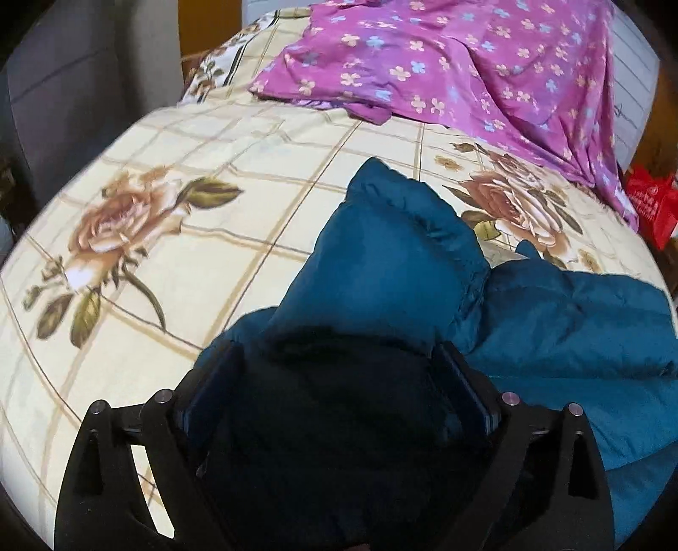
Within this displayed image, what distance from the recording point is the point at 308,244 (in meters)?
0.21

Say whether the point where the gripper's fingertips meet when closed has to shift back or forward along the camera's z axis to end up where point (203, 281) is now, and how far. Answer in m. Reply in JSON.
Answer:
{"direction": "forward", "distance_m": 0.047}

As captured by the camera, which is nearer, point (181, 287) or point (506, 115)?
point (181, 287)

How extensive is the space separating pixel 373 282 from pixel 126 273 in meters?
0.21

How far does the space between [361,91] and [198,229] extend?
0.42m

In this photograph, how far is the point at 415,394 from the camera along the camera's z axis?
0.10m

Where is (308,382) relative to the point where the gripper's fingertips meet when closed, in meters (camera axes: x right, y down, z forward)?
(-0.011, 0.010, -0.026)

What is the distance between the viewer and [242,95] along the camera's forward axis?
1.610 ft

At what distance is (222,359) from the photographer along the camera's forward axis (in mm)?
92

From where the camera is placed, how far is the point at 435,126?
0.44 m

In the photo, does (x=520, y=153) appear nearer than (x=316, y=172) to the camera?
No

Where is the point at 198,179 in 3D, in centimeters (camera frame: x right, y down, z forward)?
(-16.1, -11.5, 26.0)

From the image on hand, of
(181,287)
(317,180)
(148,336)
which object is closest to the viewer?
(148,336)

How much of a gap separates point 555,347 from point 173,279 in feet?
0.84

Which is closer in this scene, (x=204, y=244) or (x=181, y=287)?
(x=181, y=287)

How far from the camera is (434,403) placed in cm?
9.1

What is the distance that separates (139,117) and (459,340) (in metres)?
1.73

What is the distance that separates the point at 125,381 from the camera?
123mm

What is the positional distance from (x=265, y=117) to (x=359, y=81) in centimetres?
21.0

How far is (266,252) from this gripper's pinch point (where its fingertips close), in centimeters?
10.2

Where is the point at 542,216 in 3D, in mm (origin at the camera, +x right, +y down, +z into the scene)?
(296, -88, 280)

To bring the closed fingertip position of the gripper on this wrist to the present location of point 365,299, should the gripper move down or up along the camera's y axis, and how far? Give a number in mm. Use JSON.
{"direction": "up", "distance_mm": 25}

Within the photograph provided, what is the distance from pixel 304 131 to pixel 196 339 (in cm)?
32.7

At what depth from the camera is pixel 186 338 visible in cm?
14.9

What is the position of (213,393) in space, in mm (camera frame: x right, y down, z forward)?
(-44, 42, 80)

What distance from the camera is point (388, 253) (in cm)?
11.4

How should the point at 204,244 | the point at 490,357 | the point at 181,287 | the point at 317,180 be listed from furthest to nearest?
1. the point at 317,180
2. the point at 204,244
3. the point at 181,287
4. the point at 490,357
